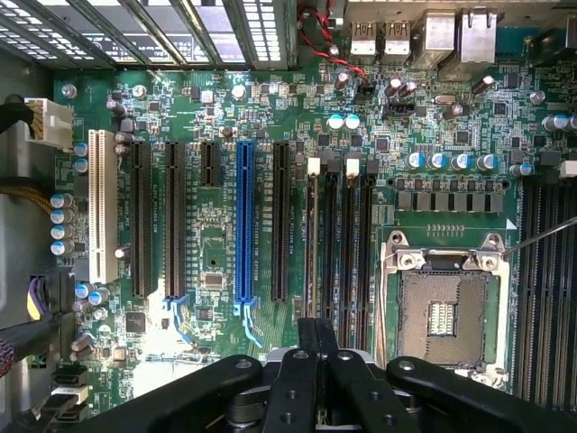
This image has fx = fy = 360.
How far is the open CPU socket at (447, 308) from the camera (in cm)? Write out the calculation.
True size ≈ 6.4 cm
Opposite edges: (397, 307), (506, 310)
Size in pixels = √((506 − 397)² + (310 − 307)²) = 109 px
Depth = focal length × true size / size in pixels = 360 × 6.4 / 109 = 21.1 cm
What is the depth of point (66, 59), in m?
0.194
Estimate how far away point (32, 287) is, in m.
0.183
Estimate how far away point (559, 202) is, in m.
0.201
